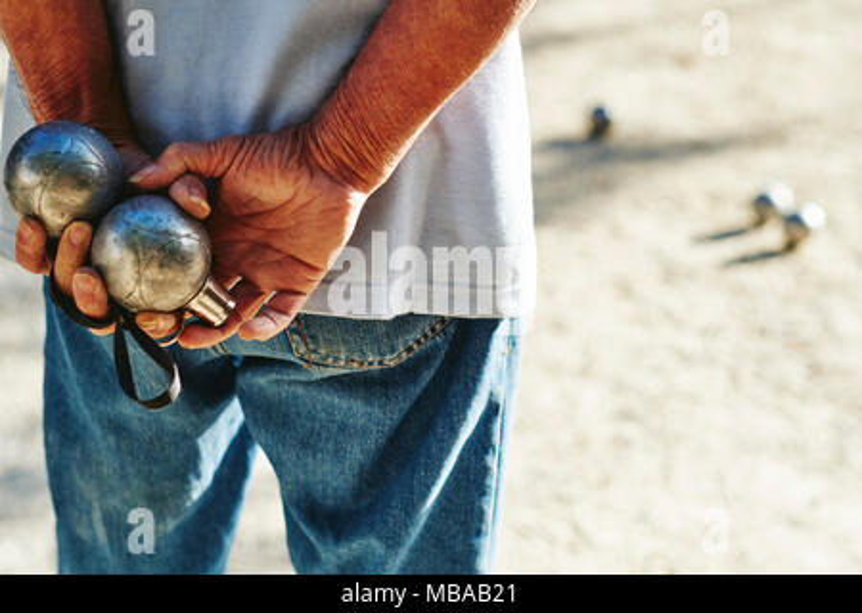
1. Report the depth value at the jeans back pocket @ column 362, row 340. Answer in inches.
39.8 inches
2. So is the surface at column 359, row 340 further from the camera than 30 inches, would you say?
yes
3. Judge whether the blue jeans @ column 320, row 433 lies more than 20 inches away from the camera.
yes
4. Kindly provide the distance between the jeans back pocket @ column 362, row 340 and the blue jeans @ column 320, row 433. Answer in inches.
3.9 inches
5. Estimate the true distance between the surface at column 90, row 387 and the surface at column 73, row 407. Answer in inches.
2.2 inches
